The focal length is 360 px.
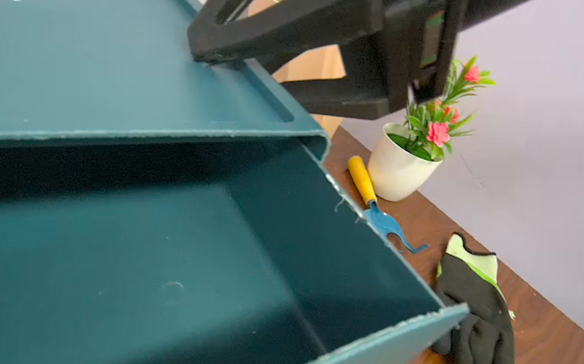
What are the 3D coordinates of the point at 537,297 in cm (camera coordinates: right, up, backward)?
(36.0, -16.4, -56.4)

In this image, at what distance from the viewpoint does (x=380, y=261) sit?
0.450 ft

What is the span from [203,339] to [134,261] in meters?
0.042

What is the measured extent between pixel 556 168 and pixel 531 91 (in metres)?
0.109

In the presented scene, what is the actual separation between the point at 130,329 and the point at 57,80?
83 millimetres

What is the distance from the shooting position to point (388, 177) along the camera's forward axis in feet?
1.914

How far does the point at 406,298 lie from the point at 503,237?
0.580 meters

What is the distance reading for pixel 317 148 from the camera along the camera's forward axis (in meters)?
0.161

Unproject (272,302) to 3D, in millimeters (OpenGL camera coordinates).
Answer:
(-9, -52, -161)

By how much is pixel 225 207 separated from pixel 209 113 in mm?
63

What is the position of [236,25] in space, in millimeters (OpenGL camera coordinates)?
(-24, 59, -163)

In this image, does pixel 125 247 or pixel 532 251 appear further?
pixel 532 251

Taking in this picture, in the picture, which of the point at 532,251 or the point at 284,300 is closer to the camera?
the point at 284,300

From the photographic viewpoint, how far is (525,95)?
59.5 centimetres

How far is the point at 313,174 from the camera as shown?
158 millimetres

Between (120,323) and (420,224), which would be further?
(420,224)

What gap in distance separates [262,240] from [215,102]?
6.6 cm

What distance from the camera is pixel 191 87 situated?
0.149 meters

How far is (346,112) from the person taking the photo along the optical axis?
0.195m

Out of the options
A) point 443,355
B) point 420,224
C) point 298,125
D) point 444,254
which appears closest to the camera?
point 298,125

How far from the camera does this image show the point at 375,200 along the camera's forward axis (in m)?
0.567

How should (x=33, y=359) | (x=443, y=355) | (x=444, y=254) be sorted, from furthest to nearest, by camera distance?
(x=444, y=254)
(x=443, y=355)
(x=33, y=359)

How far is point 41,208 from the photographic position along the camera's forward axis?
145mm
